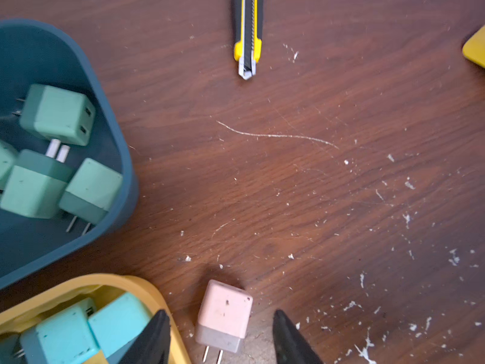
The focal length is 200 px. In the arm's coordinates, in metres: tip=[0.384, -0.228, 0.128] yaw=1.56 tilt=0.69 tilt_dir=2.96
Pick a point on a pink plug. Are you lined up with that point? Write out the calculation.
Pink plug: at (226, 304)
Where the gripper would land, going straight down: (203, 277)
Gap right in the image: about 0.018 m
Gap up in the image: about -0.016 m
Image right, in the arm's axes = (cos(yaw), sin(yaw)) = (cos(1.56), sin(1.56)) = (0.011, 1.000)
Image up, in the arm's axes = (-sin(yaw), cos(yaw)) = (-1.000, 0.011)
Move = gap right * image right + gap up * image up = 0.018 * (0.011, 1.000) + (-0.016) * (-1.000, 0.011) = (0.016, 0.018) m
New position = tip + move = (0.384, -0.228) + (0.016, 0.018) = (0.400, -0.210) m
Distance to move = sqrt(0.016^2 + 0.018^2) = 0.024 m
Lined up (within 0.02 m)? 0.024 >= 0.02, so no
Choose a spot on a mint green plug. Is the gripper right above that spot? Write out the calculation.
Mint green plug: at (58, 111)
Where the gripper would land, going straight down: (203, 277)
Gap right in the image: about -0.128 m
Gap up in the image: about 0.134 m
Image right, in the arm's axes = (cos(yaw), sin(yaw)) = (cos(1.56), sin(1.56)) = (0.011, 1.000)
Image up, in the arm's axes = (-sin(yaw), cos(yaw)) = (-1.000, 0.011)
Move = gap right * image right + gap up * image up = -0.128 * (0.011, 1.000) + 0.134 * (-1.000, 0.011) = (-0.135, -0.127) m
New position = tip + move = (0.384, -0.228) + (-0.135, -0.127) = (0.249, -0.355) m
Distance to move = sqrt((-0.135)^2 + (-0.127)^2) = 0.185 m
Lined up (within 0.02 m)? 0.185 >= 0.02, so no
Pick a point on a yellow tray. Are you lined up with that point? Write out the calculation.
Yellow tray: at (79, 287)
Where the gripper would land, going straight down: (203, 277)
Gap right in the image: about -0.081 m
Gap up in the image: about 0.005 m (measured parallel to the ground, though from here the point appears below the landing spot)
Image right, in the arm's axes = (cos(yaw), sin(yaw)) = (cos(1.56), sin(1.56)) = (0.011, 1.000)
Image up, in the arm's axes = (-sin(yaw), cos(yaw)) = (-1.000, 0.011)
Move = gap right * image right + gap up * image up = -0.081 * (0.011, 1.000) + 0.005 * (-1.000, 0.011) = (-0.006, -0.081) m
New position = tip + move = (0.384, -0.228) + (-0.006, -0.081) = (0.378, -0.309) m
Distance to move = sqrt((-0.006)^2 + (-0.081)^2) = 0.081 m
Lined up (within 0.02 m)? 0.081 >= 0.02, so no
